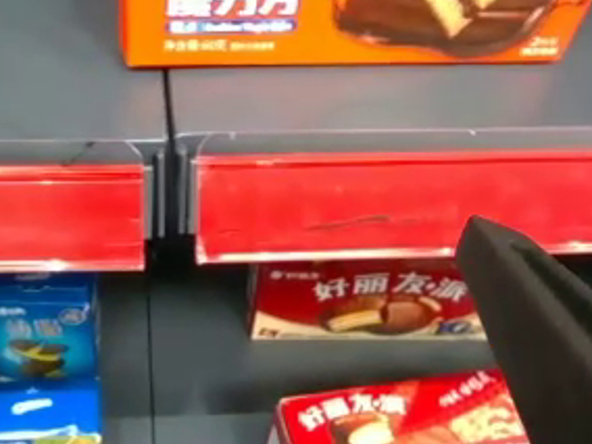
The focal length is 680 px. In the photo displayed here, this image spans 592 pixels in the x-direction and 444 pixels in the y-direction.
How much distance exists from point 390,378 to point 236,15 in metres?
0.476

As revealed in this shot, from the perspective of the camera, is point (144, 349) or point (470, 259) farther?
point (144, 349)

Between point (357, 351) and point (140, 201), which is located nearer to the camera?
point (140, 201)

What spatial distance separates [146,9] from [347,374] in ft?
1.573

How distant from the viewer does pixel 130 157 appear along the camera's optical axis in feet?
0.800

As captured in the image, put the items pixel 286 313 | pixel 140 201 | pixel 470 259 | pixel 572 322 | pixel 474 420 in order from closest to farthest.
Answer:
pixel 572 322, pixel 470 259, pixel 140 201, pixel 474 420, pixel 286 313

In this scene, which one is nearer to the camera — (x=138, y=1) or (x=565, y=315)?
(x=565, y=315)

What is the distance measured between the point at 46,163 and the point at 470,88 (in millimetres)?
169

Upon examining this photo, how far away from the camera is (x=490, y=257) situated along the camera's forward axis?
0.123m

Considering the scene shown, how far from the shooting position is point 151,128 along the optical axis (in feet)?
0.821

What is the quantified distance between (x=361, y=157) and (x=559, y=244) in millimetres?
91

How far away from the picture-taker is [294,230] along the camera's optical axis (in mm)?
265

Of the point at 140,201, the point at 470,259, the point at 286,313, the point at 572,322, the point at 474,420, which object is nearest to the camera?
the point at 572,322

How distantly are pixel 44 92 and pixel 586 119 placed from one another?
20.8cm

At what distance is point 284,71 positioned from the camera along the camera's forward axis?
284 mm

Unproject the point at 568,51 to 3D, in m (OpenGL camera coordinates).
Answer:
(0.112, 0.072, -0.322)

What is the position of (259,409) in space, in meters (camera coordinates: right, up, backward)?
(-0.034, -0.173, -0.627)

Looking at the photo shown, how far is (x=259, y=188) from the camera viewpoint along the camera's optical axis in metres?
0.254

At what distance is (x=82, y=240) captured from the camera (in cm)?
24.8

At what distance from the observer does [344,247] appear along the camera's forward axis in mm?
272

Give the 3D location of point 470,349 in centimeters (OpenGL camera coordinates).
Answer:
(16.3, -12.4, -69.9)

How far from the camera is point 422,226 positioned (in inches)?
10.92

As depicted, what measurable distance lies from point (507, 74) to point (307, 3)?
0.299 feet
